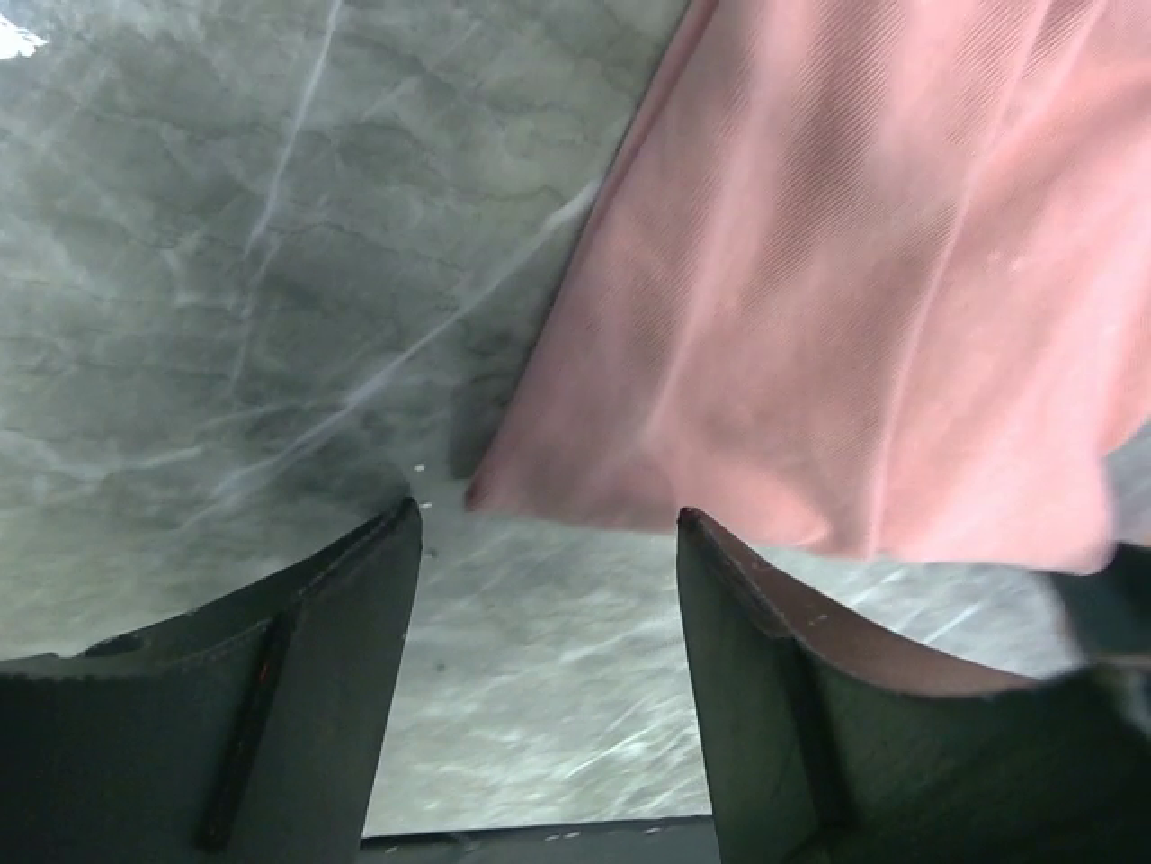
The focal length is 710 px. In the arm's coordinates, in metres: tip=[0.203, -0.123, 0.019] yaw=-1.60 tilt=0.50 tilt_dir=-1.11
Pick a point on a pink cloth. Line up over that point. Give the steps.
Pink cloth: pixel (849, 328)
Going straight down, the gripper lands at: (526, 490)
Offset right in the picture: about 0.073 m
Offset up in the picture: about 0.029 m
Picture right, in the arm's axes = (cos(yaw), sin(yaw)) = (cos(-1.60), sin(-1.60)) = (-0.029, -1.000)
Picture up, in the arm's axes = (-sin(yaw), cos(yaw)) = (1.000, -0.029)
Move = offset right * picture right + offset up * picture up = 0.073 * (-0.029, -1.000) + 0.029 * (1.000, -0.029) = (0.027, -0.074) m
Goal = tip + move = (0.203, -0.123) + (0.027, -0.074) = (0.230, -0.197) m
Length of the move = sqrt(0.027^2 + (-0.074)^2) = 0.079 m
Lined up to begin with (within 0.02 m)? 0.079 >= 0.02, so no
